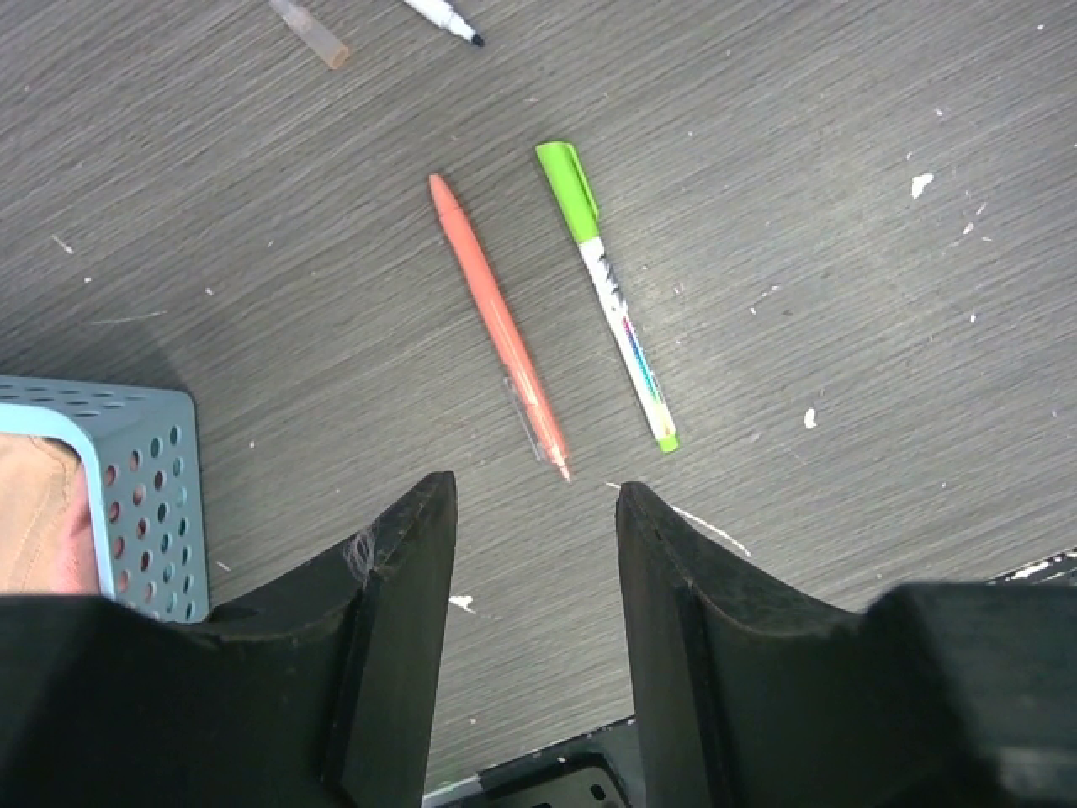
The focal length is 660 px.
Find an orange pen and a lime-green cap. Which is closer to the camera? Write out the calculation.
Orange pen: at (547, 438), depth ≈ 29.4 cm
Lime-green cap: at (559, 159), depth ≈ 26.2 cm
Depths: 26.2 < 29.4
Closer: lime-green cap
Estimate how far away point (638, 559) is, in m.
0.112
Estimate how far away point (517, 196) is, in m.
0.276
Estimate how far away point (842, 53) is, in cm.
25.6
